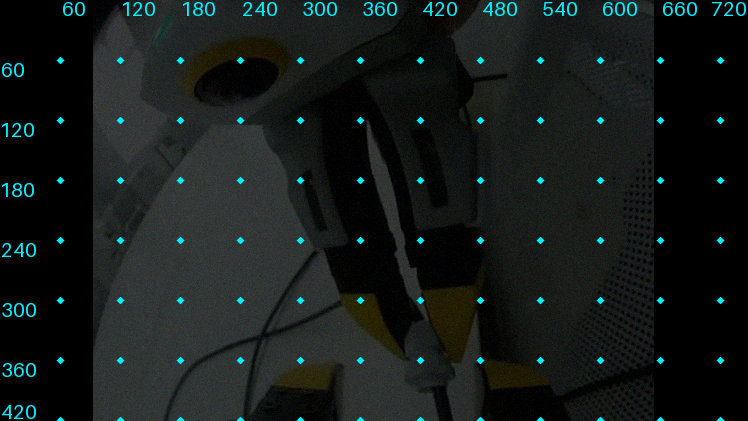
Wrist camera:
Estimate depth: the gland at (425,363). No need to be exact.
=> about 97 mm
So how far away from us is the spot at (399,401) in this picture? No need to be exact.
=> about 189 mm
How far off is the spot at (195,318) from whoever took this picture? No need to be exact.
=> about 353 mm
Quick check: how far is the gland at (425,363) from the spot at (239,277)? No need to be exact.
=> about 351 mm
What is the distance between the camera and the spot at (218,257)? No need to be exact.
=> about 426 mm
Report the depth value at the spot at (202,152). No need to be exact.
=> about 973 mm
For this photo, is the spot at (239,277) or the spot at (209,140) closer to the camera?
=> the spot at (239,277)
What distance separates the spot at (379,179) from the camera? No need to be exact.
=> about 389 mm
